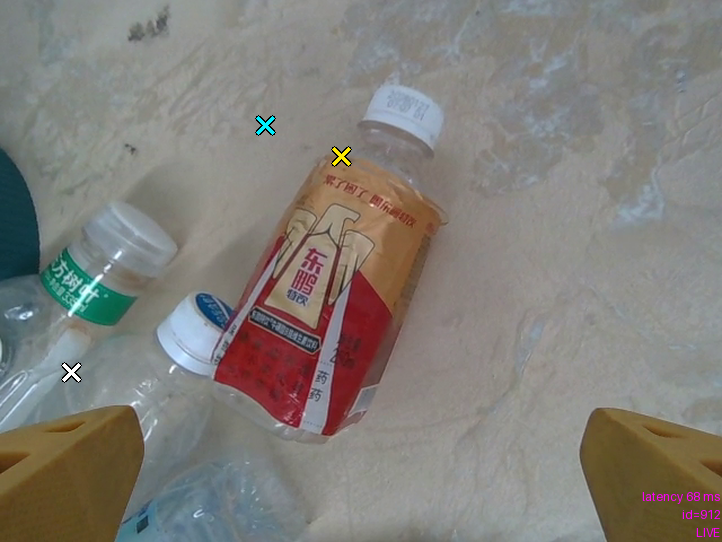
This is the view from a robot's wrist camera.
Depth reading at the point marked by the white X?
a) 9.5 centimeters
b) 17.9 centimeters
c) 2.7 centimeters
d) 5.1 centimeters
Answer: b
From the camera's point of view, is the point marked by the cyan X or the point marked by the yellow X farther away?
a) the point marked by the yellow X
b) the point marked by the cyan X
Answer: b
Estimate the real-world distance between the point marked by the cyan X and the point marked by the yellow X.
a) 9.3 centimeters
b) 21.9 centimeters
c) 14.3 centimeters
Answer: a
